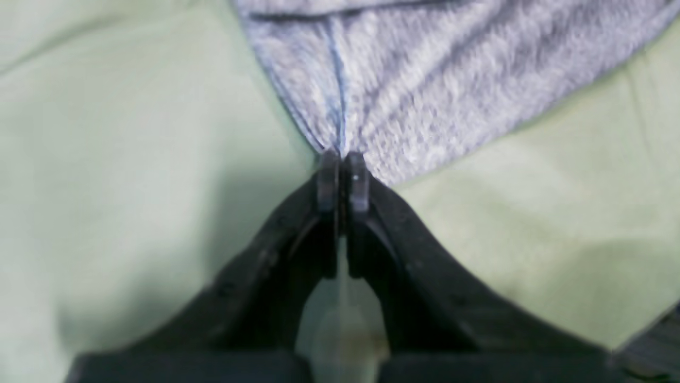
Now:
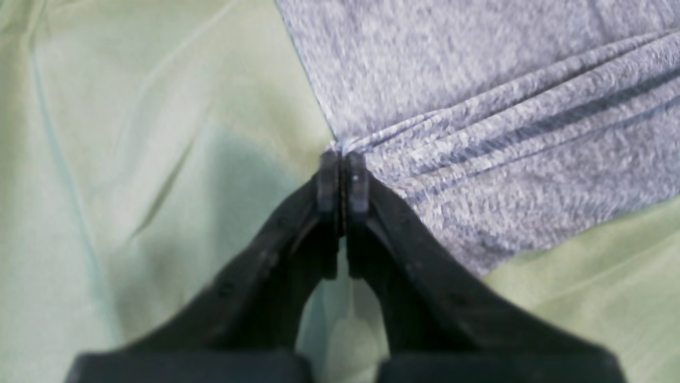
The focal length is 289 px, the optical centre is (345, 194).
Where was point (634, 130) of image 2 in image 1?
out of view
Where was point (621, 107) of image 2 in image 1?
out of view
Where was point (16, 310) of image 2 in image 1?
out of view
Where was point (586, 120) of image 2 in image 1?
out of view
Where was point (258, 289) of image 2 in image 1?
on the gripper
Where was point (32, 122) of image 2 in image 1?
out of view
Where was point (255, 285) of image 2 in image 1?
on the gripper
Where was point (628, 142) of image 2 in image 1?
out of view
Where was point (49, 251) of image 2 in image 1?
out of view
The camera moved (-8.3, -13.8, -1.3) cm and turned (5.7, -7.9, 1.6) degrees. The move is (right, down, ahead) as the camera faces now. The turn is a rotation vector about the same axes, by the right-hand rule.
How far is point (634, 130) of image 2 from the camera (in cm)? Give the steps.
Match in image 1: out of view, so can't triangulate
Depth ≈ 14.5 cm
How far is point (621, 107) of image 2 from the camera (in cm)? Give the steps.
Match in image 1: out of view, so can't triangulate
Depth ≈ 14.6 cm
